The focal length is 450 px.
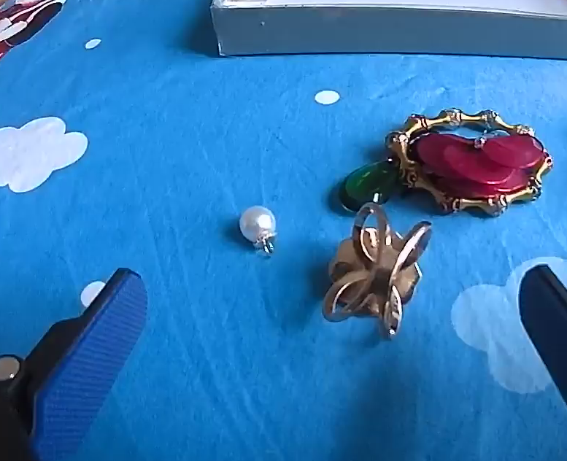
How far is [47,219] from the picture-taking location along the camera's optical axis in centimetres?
19.3

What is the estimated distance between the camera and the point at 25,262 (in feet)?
0.58

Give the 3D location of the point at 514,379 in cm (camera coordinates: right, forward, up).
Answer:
(7.3, 12.9, -5.2)

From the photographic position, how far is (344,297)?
147 mm

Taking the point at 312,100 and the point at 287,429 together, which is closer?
the point at 287,429

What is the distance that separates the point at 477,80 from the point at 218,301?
18.2cm

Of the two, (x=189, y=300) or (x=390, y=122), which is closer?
(x=189, y=300)

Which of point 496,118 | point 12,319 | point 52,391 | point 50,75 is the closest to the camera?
point 52,391

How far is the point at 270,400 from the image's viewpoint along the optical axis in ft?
0.45

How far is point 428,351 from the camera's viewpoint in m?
0.14

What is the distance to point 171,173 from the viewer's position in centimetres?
20.3

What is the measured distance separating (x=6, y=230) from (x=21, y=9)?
296 mm

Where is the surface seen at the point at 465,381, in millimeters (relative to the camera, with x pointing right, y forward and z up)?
(57, 133, -51)

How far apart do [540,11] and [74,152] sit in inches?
13.14

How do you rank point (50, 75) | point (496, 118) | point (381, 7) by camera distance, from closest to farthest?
point (496, 118) → point (381, 7) → point (50, 75)

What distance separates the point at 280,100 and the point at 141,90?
3.38 inches

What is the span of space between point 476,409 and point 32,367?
123 mm

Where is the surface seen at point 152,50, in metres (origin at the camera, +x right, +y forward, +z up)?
(-0.091, 0.276, 0.117)

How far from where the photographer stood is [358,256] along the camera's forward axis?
0.15 meters

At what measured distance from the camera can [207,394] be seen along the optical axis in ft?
0.46

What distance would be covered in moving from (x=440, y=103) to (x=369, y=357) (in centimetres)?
14.0

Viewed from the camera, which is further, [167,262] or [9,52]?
[9,52]

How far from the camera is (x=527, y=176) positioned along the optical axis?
0.16 m
